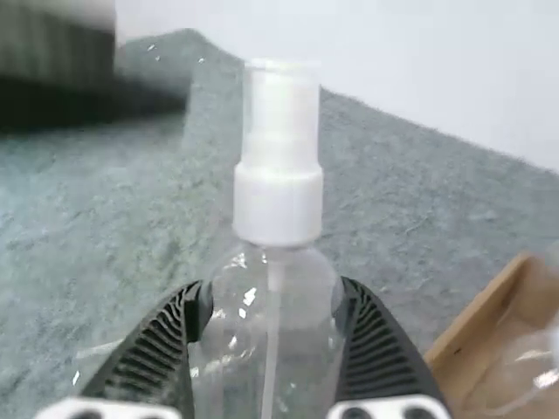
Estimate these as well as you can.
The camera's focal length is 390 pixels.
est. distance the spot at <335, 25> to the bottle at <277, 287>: 43.1 centimetres.
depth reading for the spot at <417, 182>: 38.0 centimetres.
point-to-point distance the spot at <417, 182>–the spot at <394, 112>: 12.9 centimetres.
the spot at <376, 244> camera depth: 31.5 centimetres.
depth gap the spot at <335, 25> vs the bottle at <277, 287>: 35.4 centimetres.
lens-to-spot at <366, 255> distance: 30.5 centimetres.
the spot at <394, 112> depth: 47.2 centimetres.
